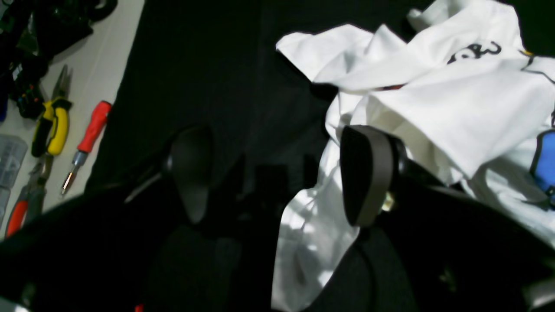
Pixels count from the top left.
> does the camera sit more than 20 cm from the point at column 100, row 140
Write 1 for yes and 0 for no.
1
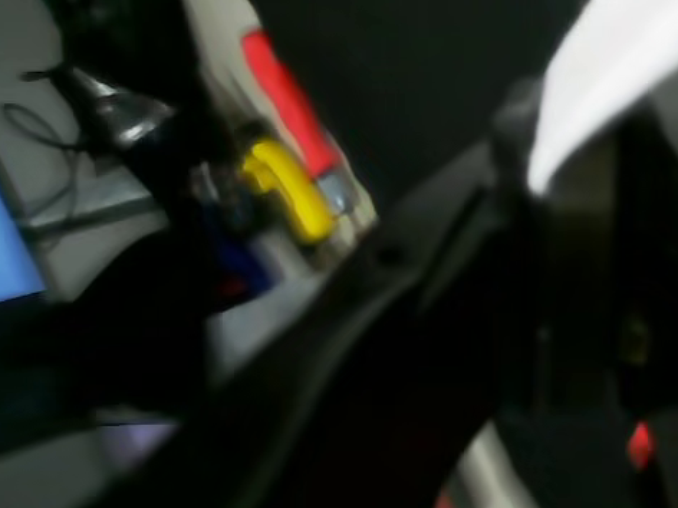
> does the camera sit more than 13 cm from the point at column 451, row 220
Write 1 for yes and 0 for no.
0
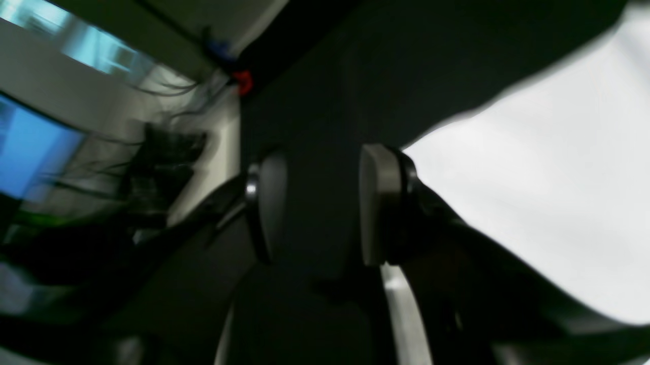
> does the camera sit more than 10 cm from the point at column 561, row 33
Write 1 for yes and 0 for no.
1
